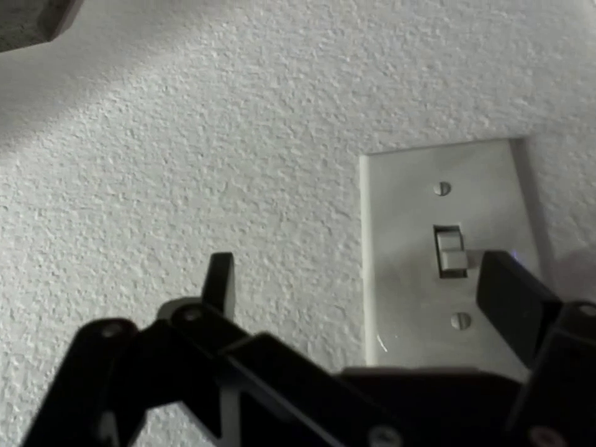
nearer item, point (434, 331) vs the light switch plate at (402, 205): point (434, 331)
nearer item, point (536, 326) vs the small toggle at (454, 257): point (536, 326)
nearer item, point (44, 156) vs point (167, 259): point (167, 259)
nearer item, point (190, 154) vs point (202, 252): point (202, 252)
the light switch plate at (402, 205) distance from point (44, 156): 22.2 centimetres
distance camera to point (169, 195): 23.7 centimetres
